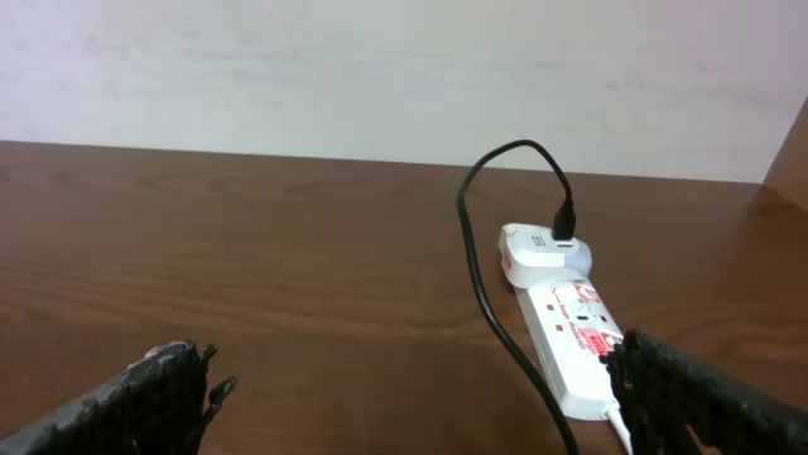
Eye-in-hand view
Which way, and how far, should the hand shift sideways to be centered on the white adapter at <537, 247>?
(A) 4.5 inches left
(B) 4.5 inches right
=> (B)
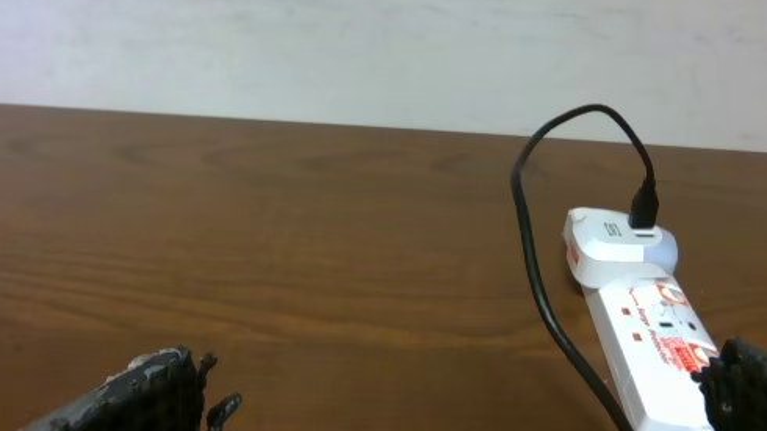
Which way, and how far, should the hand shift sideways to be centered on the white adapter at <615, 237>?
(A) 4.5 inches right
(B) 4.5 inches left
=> (A)
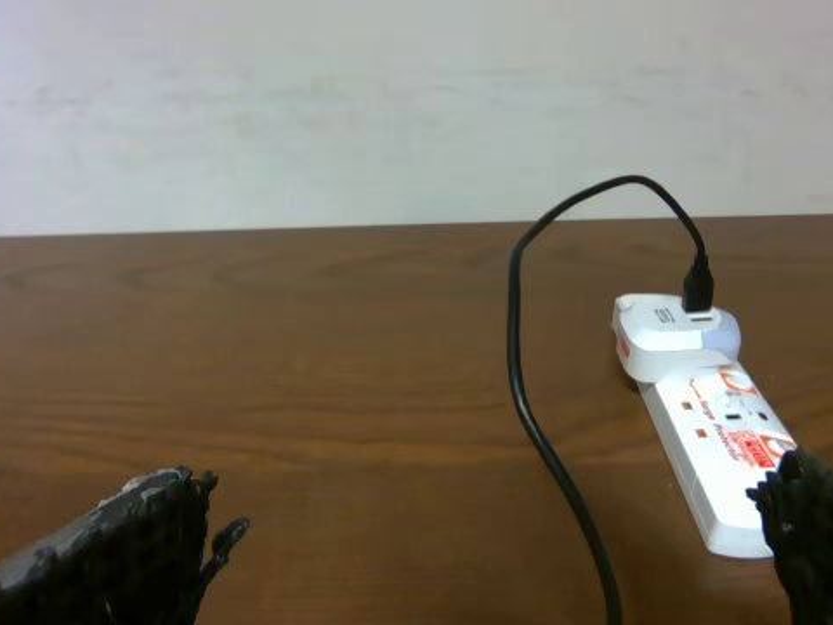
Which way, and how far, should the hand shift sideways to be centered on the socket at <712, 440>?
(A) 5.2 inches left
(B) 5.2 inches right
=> (B)
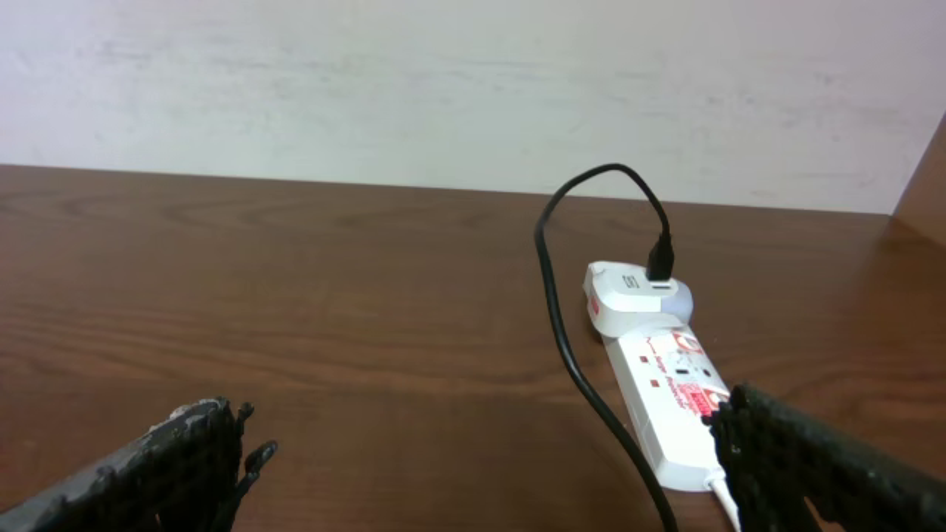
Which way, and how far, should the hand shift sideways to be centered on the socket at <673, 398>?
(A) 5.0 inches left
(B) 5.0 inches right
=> (B)
